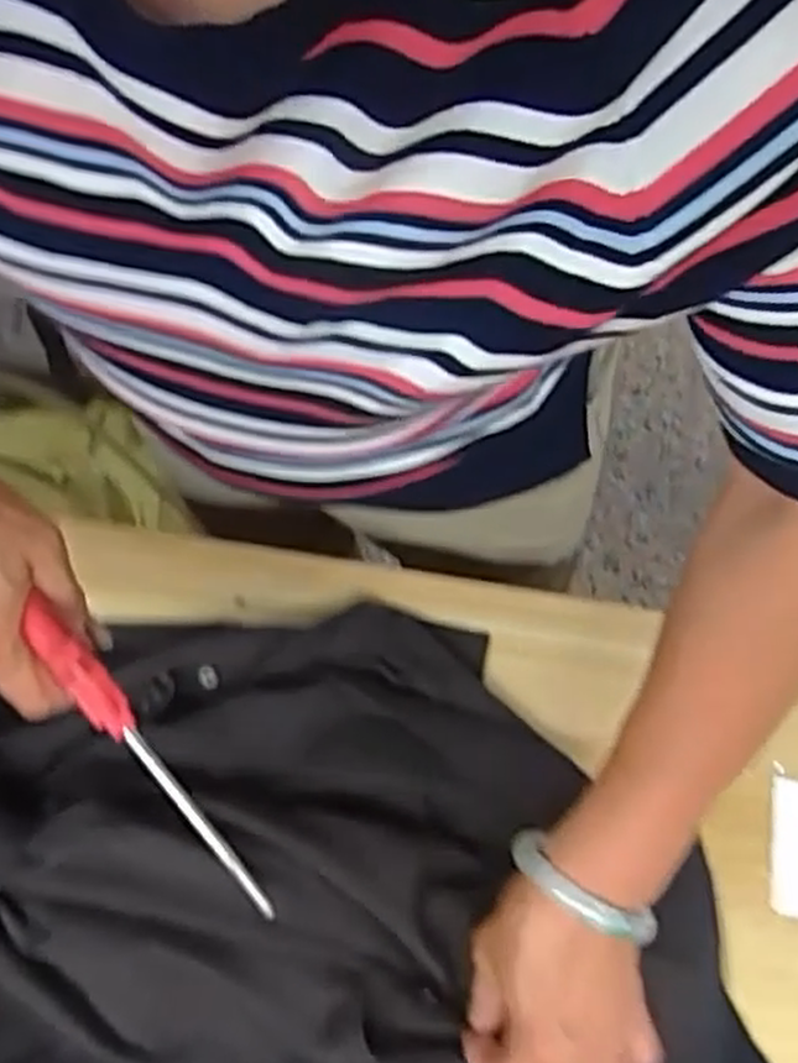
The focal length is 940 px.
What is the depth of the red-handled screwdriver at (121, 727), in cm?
39.8
